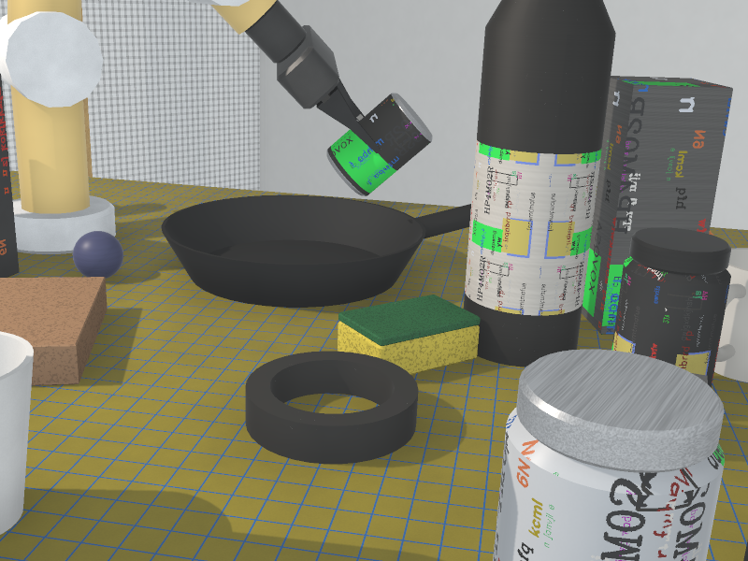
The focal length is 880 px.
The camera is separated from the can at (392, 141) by 1014 millimetres.
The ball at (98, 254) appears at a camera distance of 755 millimetres.
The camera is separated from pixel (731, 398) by 599 millimetres.
